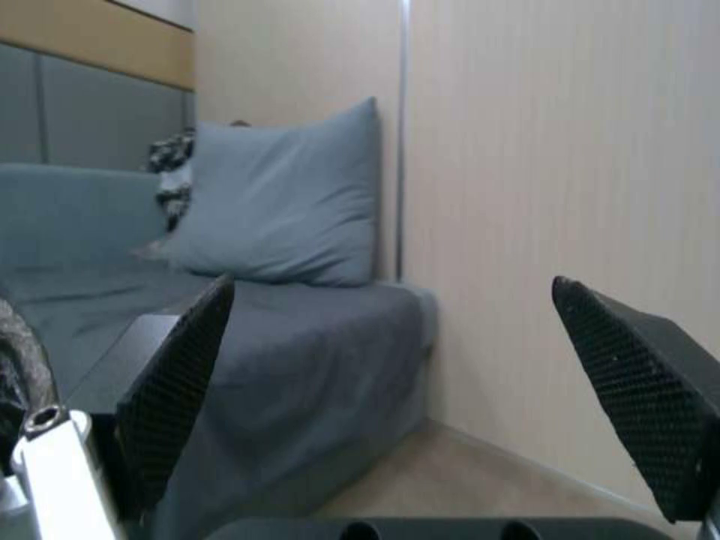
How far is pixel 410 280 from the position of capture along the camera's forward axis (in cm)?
111.0

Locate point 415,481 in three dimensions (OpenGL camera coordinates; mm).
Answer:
(127, -364, -839)

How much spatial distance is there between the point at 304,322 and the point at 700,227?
2.442 ft

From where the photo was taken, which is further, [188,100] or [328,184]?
[188,100]

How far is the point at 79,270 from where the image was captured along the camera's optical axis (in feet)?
3.629

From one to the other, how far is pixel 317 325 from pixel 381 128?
60.8 centimetres

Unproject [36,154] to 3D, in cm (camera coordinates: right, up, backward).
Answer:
(-130.0, 34.5, -148.2)

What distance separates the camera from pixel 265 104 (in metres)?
1.487

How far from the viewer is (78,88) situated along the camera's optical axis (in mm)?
1557

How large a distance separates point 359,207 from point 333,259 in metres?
0.148

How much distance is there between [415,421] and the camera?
1.051 meters

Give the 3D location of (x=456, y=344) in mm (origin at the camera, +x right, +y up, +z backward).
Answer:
(270, -158, -1029)

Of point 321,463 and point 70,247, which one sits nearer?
point 321,463

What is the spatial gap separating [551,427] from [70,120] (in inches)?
77.18

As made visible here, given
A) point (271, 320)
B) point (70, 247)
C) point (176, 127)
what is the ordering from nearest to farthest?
point (271, 320) → point (70, 247) → point (176, 127)

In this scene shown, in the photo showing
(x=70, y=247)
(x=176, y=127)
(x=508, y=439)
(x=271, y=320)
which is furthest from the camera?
(x=176, y=127)

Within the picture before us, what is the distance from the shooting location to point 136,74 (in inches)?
67.21

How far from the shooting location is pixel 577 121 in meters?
0.787

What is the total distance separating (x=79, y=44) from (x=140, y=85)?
24.2 cm

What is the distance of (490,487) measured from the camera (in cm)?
82.6

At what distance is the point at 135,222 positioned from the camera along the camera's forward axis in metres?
1.585

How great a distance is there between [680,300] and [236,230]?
3.484 feet

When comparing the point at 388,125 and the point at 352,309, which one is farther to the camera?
the point at 388,125
